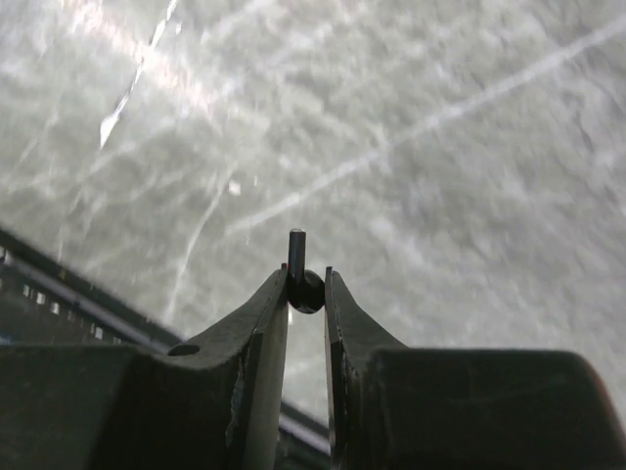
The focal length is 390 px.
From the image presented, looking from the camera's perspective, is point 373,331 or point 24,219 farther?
point 24,219

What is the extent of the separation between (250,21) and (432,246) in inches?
7.00

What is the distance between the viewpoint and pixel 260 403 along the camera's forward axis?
0.076 m

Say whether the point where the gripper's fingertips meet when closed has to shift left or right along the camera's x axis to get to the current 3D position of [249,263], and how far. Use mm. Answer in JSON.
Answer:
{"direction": "left", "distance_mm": 45}

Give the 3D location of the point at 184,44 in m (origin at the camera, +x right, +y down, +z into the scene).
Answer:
(-0.078, -0.108, 0.219)

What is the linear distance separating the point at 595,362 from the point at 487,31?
0.257 meters

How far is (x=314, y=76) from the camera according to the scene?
0.222 metres

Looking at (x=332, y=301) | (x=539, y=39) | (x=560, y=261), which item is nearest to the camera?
(x=332, y=301)

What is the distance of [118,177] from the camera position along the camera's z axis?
0.256 metres

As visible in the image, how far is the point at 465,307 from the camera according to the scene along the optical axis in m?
0.280

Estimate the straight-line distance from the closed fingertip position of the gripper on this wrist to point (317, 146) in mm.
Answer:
114

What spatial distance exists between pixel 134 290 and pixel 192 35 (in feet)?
0.614

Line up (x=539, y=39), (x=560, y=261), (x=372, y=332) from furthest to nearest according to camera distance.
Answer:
(x=560, y=261) → (x=539, y=39) → (x=372, y=332)

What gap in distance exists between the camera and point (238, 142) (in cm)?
24.1

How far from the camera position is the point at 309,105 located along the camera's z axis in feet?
0.749

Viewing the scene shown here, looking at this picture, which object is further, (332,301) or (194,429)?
(332,301)

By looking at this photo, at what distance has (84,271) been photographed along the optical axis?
290 millimetres

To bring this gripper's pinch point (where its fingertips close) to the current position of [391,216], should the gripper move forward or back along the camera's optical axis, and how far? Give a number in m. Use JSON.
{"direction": "forward", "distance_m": 0.105}

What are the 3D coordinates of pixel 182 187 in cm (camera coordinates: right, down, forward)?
(-9.2, -3.0, 25.5)

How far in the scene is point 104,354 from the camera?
3.4 centimetres

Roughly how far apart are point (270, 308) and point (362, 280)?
0.179m

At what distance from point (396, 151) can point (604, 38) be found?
12.3 centimetres

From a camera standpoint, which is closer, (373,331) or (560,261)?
(373,331)

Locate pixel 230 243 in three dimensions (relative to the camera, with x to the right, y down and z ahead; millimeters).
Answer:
(-63, 7, 271)

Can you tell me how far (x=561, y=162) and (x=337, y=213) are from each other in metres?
0.141

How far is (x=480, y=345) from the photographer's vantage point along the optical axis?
29.4 cm

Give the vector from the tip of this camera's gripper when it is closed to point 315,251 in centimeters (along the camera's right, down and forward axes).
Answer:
(0.2, -0.6, 12.0)
